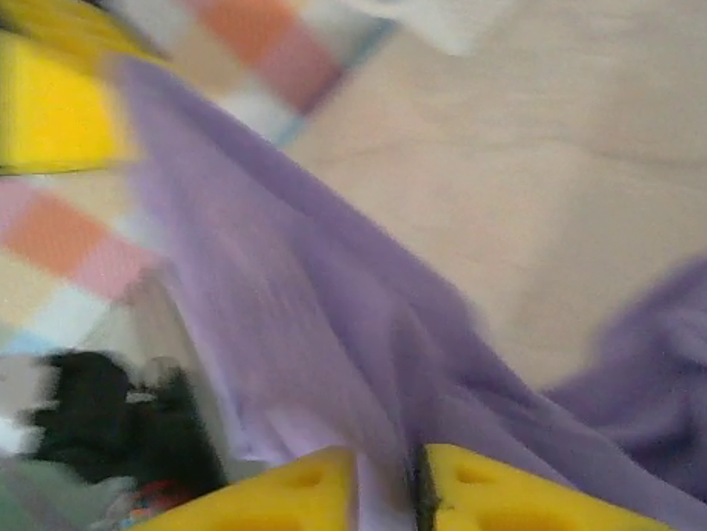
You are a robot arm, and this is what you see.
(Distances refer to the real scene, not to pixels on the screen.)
point <363, 150> to point <98, 26> dist	45.8 cm
distance between point <300, 267> and point <433, 31>	48.7 cm
less depth (point <332, 87> vs point <363, 150>)	point <363, 150>
